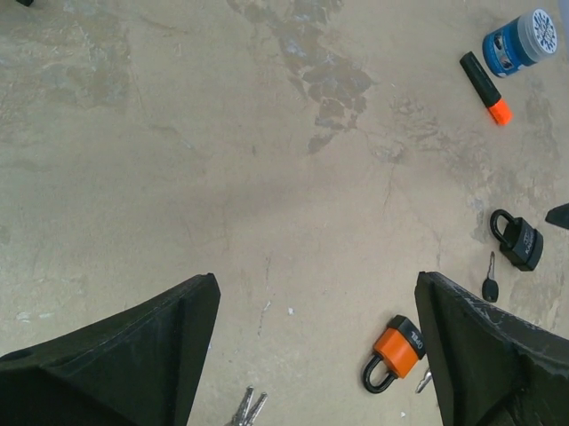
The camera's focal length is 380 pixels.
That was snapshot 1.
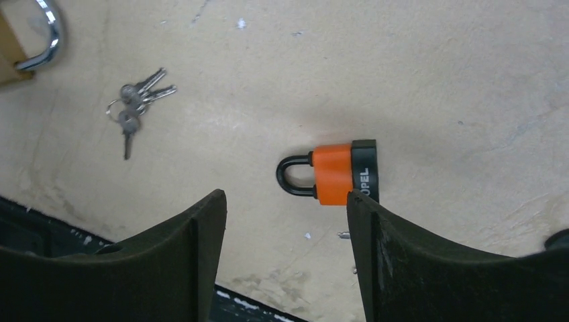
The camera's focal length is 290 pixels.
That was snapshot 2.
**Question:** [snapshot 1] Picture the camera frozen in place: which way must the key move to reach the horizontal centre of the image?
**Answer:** Left.

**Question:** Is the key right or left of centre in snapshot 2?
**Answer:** Left.

